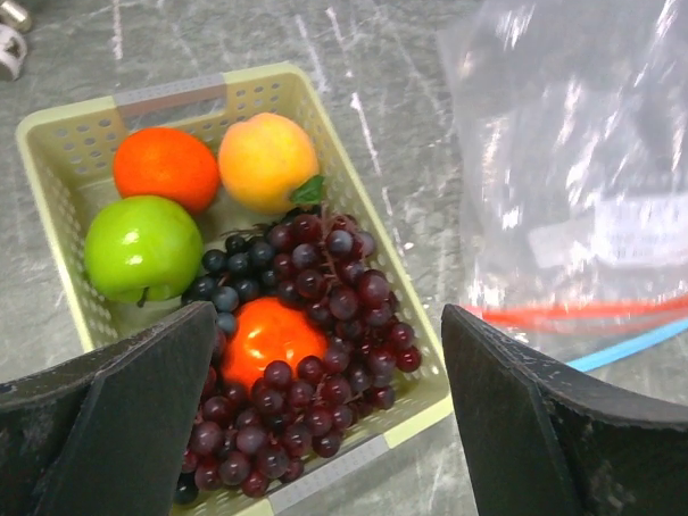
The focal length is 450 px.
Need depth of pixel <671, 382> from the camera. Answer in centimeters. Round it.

45 cm.

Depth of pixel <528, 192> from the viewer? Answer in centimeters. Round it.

44 cm.

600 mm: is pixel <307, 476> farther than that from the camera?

No.

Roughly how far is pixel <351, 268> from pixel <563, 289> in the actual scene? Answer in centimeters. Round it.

23 cm.

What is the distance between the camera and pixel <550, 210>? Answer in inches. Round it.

17 in.

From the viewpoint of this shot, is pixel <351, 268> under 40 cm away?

Yes.

